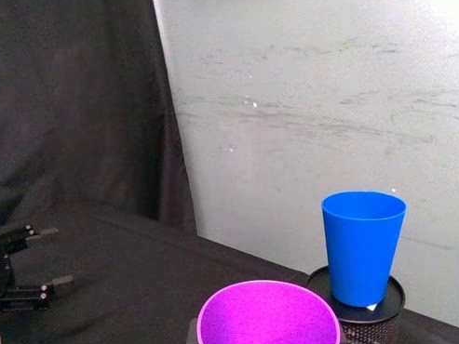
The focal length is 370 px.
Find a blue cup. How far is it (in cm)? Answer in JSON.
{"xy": [363, 221], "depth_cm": 25.9}
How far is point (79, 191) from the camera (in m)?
0.855
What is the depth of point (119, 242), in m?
0.651
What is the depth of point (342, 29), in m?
0.628
